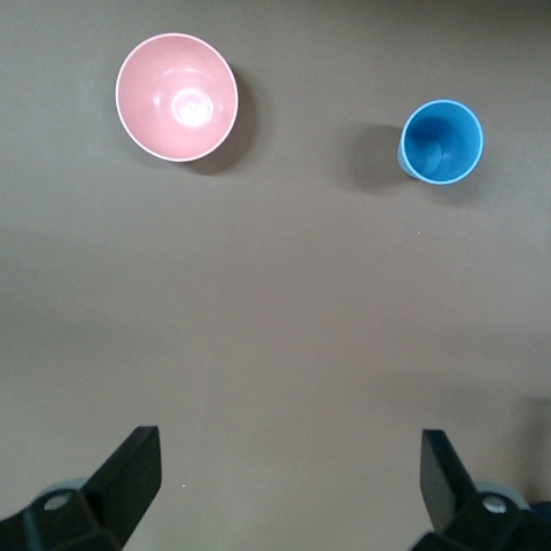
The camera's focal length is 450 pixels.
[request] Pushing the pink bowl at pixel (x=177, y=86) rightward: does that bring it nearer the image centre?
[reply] yes
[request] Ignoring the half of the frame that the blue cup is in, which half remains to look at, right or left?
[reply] left
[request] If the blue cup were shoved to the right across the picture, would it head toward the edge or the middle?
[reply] the edge
